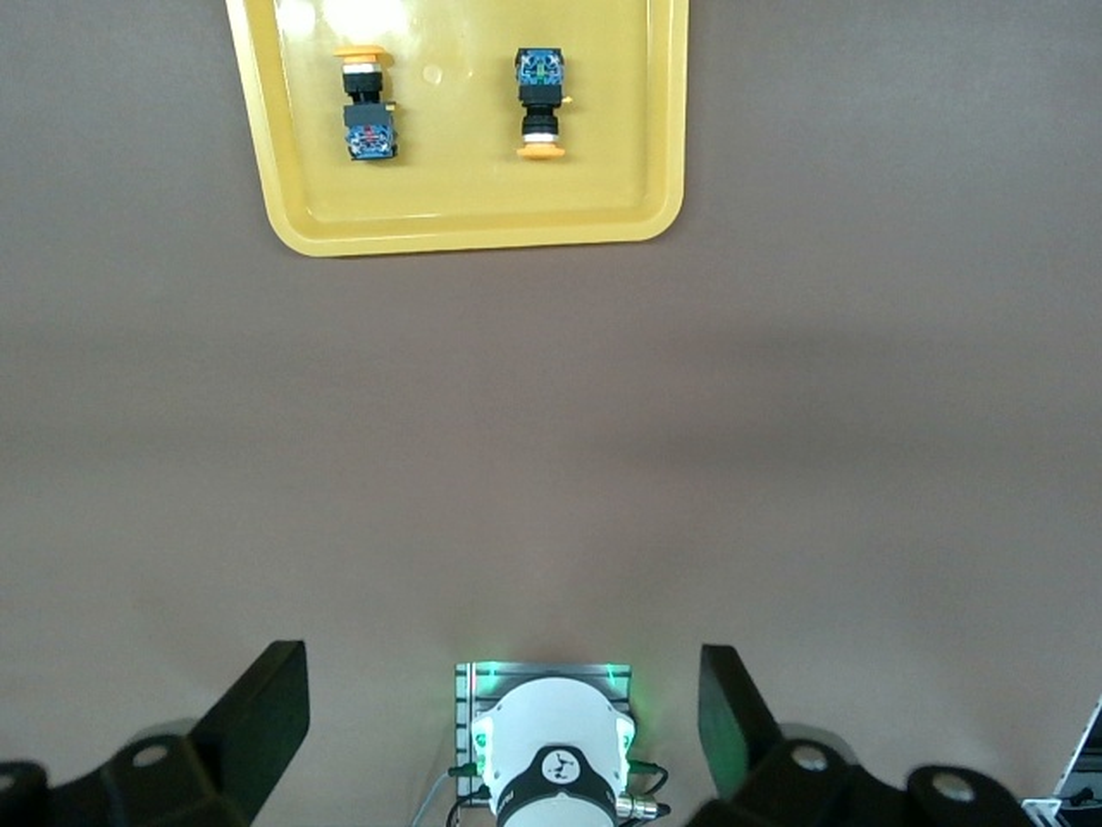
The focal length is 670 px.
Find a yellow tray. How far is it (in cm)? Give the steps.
Position in the image: (467, 192)
Edges: (250, 128), (684, 128)
Apparent size = 684 - 250 = 434 px
Physical size ≈ 33.5 cm
Depth = focal length × physical size / apparent size = 670 × 33.5 / 434 = 51.7 cm
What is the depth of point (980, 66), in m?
0.534
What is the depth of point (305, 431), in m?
0.631
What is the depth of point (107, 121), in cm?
52.6
